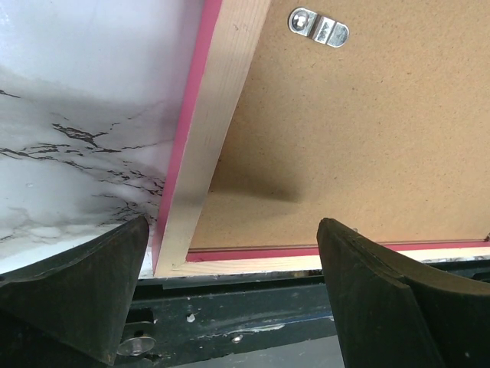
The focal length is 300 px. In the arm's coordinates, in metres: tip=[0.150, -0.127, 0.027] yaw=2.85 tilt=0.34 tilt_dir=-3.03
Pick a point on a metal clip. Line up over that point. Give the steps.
Metal clip: pixel (331, 32)
Spot straight below the gripper: (229, 212)
Error right in the picture ≈ 0.045 m
Error up in the picture ≈ 0.081 m
Picture right, in the arm's axes = (cos(yaw), sin(yaw)) = (cos(2.85), sin(2.85)) = (-0.958, 0.287)
Picture up, in the arm's axes = (-sin(yaw), cos(yaw)) = (-0.287, -0.958)
Move = error right × picture right + error up × picture up = 0.045 × (-0.958, 0.287) + 0.081 × (-0.287, -0.958) = (-0.066, -0.065) m
Goal = tip + move = (0.150, -0.127) + (-0.066, -0.065) = (0.084, -0.192) m
Length of the move = √((-0.066)² + (-0.065)²) = 0.093 m
Lined up before moving (within 0.02 m)? 0.093 ≥ 0.02, so no
